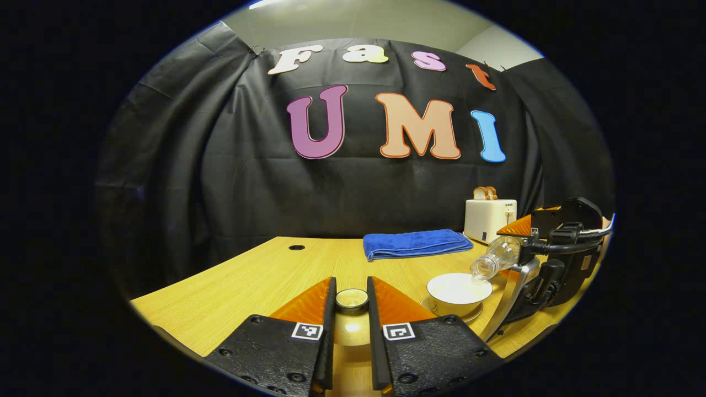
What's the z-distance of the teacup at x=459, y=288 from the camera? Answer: 0.158 meters
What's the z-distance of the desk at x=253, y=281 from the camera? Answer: 0.268 meters
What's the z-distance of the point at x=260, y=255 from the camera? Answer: 0.429 meters
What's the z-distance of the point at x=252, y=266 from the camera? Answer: 0.341 meters
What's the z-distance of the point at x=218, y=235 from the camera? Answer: 0.505 meters
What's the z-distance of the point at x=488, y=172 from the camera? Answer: 0.586 meters
